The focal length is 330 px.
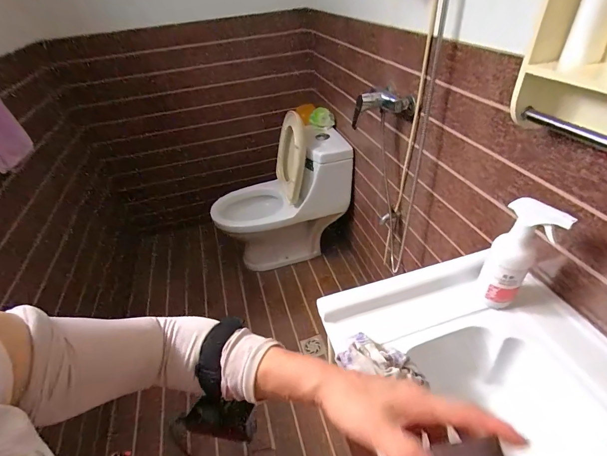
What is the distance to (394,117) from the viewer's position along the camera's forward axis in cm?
107.2

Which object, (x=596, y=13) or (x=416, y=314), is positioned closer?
(x=596, y=13)

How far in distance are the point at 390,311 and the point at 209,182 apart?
179.4 centimetres

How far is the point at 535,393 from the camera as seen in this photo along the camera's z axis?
0.564 meters

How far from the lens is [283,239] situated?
72.53 inches

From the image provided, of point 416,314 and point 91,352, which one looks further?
point 416,314

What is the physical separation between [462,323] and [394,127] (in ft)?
2.356

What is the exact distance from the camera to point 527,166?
0.674 meters

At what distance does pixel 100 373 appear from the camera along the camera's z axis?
272 mm

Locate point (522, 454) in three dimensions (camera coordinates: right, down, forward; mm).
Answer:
(371, 382, 550)

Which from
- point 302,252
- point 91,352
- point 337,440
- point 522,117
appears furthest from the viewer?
point 302,252

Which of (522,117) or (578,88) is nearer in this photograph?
(578,88)

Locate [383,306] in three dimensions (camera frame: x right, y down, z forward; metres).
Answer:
(0.162, 0.159, 0.661)

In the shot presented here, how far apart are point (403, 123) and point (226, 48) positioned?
1.097m

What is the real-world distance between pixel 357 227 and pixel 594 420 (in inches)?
49.02

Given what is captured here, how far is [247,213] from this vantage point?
1733 millimetres

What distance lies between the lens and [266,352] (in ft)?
0.993

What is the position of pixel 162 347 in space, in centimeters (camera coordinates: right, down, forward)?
(-13.9, 11.8, 32.3)

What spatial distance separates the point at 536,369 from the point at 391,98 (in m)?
0.778

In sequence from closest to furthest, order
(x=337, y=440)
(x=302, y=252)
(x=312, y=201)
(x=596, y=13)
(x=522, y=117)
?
(x=596, y=13), (x=522, y=117), (x=337, y=440), (x=312, y=201), (x=302, y=252)

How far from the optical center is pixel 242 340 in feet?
1.050

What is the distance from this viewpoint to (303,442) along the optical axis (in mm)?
1186

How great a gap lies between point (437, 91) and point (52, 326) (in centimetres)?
91.3
